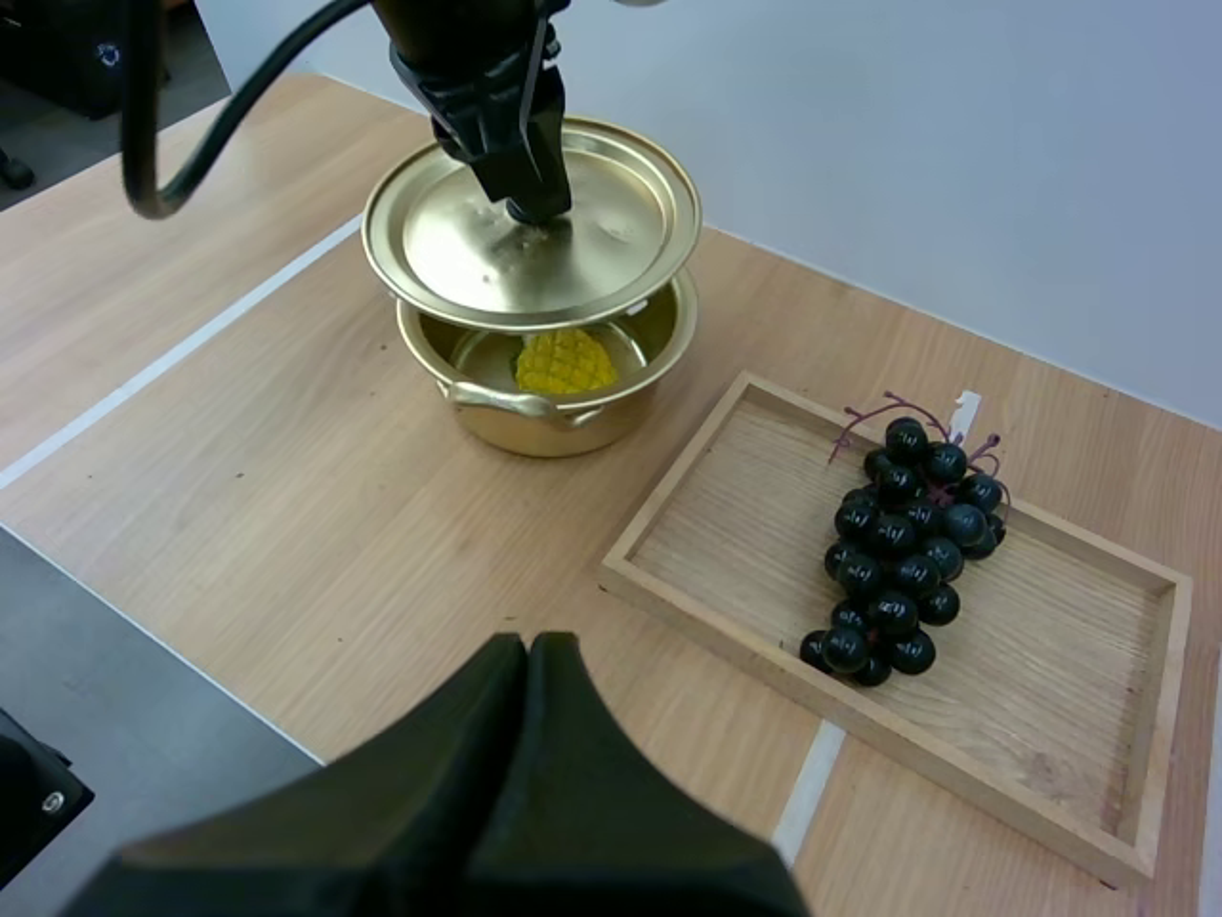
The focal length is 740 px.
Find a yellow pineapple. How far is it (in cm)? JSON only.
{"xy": [562, 360], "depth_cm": 40.2}
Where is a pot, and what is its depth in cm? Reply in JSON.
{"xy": [554, 411], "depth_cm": 35.4}
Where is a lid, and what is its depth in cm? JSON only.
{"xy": [531, 234], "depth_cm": 36.9}
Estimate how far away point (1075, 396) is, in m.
0.482
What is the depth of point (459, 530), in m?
0.401
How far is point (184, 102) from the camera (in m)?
1.886
